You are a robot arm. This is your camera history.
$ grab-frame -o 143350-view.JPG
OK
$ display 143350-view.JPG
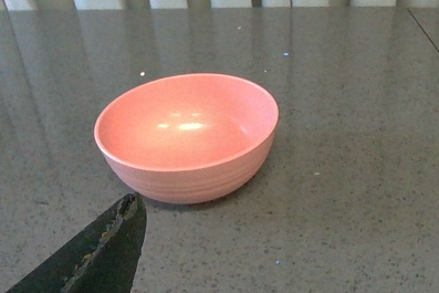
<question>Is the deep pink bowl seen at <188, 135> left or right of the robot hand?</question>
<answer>left</answer>
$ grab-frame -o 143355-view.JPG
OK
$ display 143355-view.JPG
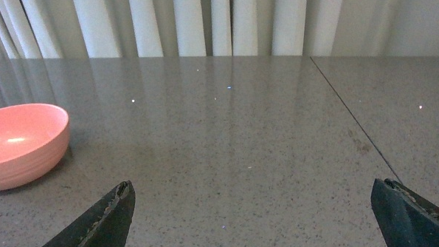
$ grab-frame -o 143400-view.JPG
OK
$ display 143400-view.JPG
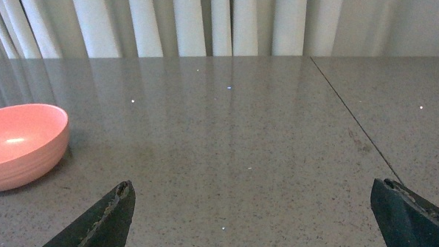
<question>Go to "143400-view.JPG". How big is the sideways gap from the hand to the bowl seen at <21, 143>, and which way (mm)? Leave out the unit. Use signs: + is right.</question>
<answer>-264</answer>
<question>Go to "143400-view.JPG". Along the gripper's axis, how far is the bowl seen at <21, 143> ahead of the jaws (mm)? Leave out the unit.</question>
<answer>232</answer>
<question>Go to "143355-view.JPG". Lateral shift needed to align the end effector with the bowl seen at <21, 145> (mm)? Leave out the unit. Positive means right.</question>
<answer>-264</answer>
